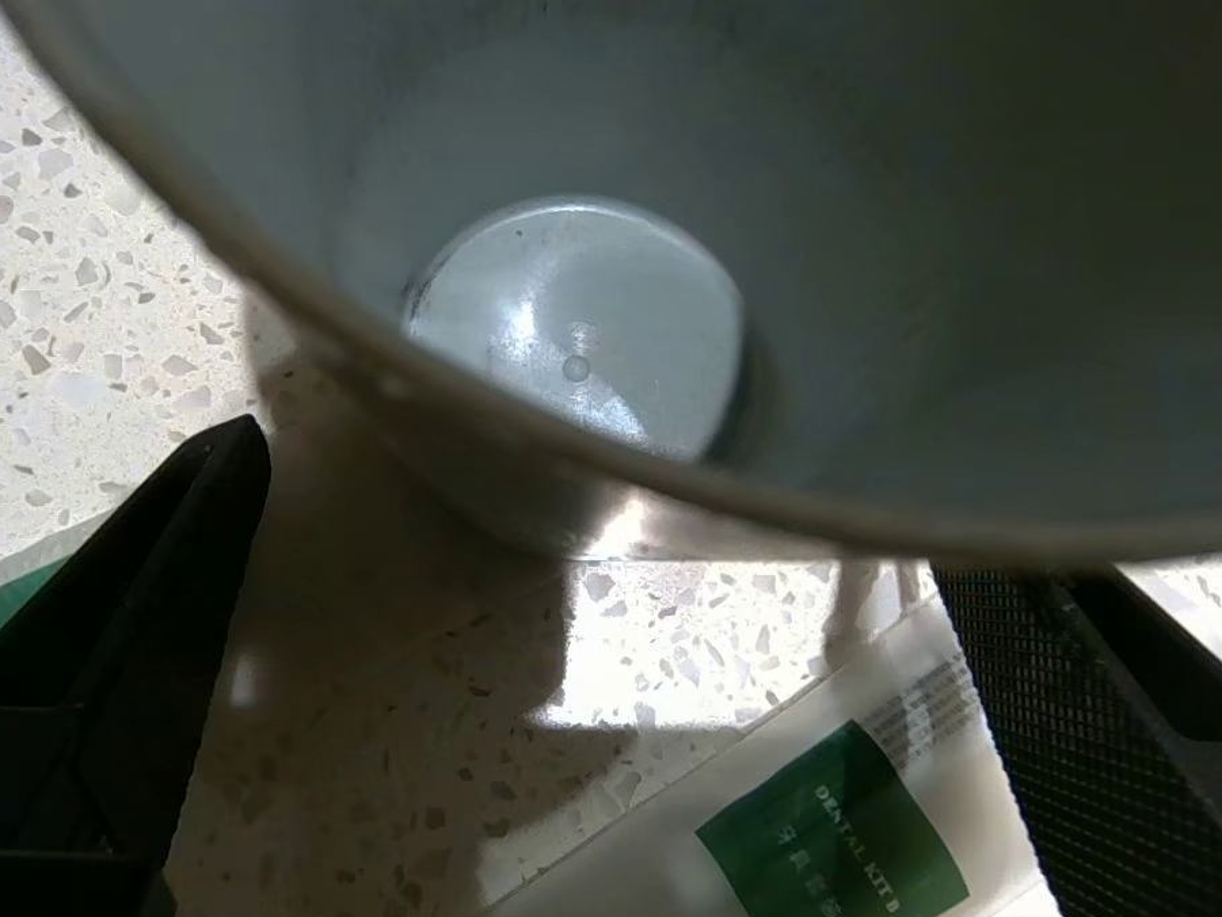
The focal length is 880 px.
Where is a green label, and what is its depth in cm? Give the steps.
Pixel: (830, 856)
Endpoints: (747, 916), (916, 803)
Span in pixels = sqrt((916 - 747)**2 + (916 - 803)**2) = 203 px
True span ~ 2.8 cm
Depth = focal length * true span / span in pixels = 880 * 2.8 / 203 = 12.1 cm
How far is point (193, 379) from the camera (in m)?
0.137
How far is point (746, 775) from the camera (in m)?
0.123
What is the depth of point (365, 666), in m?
0.131
